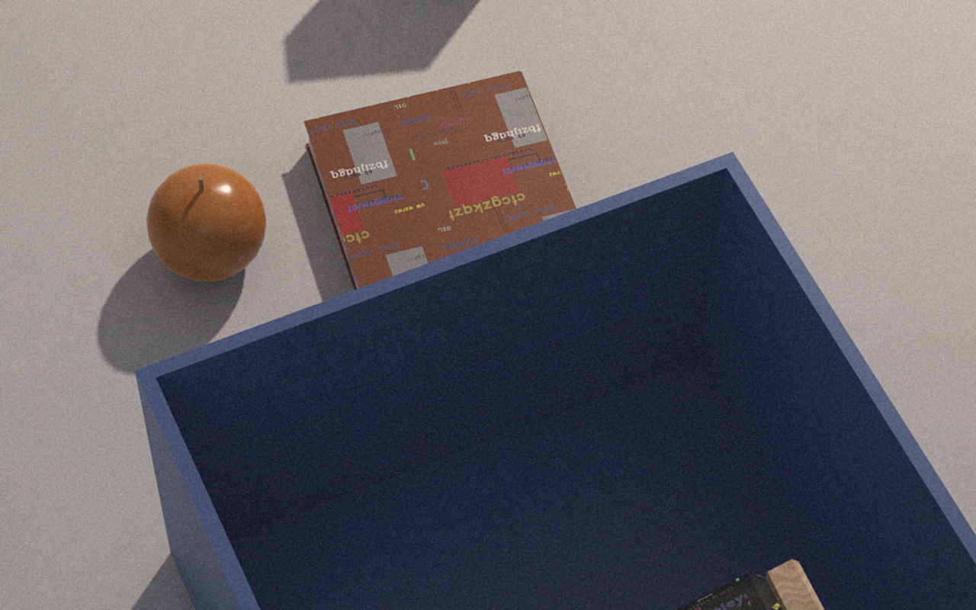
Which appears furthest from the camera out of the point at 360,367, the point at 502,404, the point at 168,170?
the point at 168,170

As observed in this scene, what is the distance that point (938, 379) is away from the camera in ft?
4.431

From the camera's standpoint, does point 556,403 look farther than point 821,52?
No

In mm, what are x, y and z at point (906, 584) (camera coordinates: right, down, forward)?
(192, 128, 1183)

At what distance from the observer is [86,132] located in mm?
1436

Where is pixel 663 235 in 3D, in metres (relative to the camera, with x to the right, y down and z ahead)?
(0.084, -0.033, 1.238)

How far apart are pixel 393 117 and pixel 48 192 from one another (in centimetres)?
19.3

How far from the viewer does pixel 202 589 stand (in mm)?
1204

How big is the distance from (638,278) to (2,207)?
0.371 m

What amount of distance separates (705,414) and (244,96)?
32.6 centimetres

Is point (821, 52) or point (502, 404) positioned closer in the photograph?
point (502, 404)

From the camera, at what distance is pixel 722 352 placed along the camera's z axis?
51.72 inches

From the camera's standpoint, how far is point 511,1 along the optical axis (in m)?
1.492

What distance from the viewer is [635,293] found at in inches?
50.02

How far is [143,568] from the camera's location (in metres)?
1.284

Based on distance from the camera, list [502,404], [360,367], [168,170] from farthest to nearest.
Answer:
1. [168,170]
2. [502,404]
3. [360,367]

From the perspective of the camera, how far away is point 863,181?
1.422 metres

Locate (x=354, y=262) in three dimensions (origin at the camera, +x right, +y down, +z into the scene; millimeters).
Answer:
(-70, -22, 1363)

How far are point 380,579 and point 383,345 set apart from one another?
137 millimetres

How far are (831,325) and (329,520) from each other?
287 millimetres

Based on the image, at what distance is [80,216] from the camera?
55.27 inches

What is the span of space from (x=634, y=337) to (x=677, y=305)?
0.028 metres
